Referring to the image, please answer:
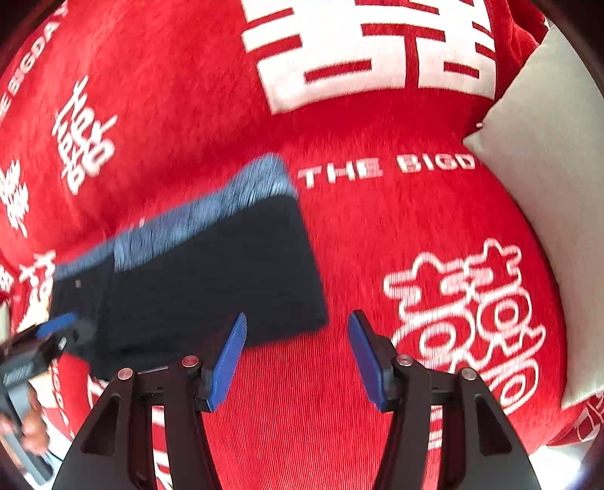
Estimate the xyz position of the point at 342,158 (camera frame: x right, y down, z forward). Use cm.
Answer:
(5.2, -11.4, 25.1)

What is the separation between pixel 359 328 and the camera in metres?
0.099

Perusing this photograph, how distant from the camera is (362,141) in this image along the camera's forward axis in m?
0.255

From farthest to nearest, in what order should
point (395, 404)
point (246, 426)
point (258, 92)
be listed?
point (258, 92) > point (246, 426) > point (395, 404)

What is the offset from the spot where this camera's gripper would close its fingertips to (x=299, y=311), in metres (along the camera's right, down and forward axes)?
(0.001, 0.011, 0.063)

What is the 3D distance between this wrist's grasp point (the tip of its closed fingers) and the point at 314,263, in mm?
86

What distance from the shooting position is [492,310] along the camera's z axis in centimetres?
15.4

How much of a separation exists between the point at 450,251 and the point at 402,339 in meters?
0.094

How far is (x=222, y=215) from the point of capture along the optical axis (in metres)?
0.257

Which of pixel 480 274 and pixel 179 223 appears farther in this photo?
pixel 179 223

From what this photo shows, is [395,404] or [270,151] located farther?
[270,151]

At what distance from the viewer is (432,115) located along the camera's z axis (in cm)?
22.9

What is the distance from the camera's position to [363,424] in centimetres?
14.4

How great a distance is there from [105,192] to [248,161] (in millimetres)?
254

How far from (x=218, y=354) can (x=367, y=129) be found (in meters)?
0.289

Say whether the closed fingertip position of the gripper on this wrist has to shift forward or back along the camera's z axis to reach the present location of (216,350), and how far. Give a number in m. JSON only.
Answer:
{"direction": "back", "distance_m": 0.046}

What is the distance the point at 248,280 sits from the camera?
0.216 metres

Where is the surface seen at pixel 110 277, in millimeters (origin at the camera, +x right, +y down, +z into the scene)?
(-285, 34, 269)

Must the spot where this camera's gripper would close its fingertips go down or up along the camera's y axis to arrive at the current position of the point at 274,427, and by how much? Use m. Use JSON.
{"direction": "down", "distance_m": 0.108}

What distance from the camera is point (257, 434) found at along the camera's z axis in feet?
0.509

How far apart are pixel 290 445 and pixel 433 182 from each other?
0.965 feet

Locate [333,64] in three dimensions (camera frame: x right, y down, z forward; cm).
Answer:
(4.0, -20.8, 18.7)

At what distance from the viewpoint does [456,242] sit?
185 mm

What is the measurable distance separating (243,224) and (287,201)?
2.06 inches

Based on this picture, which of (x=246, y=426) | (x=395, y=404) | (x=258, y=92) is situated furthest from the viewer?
(x=258, y=92)

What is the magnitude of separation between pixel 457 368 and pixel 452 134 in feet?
0.974
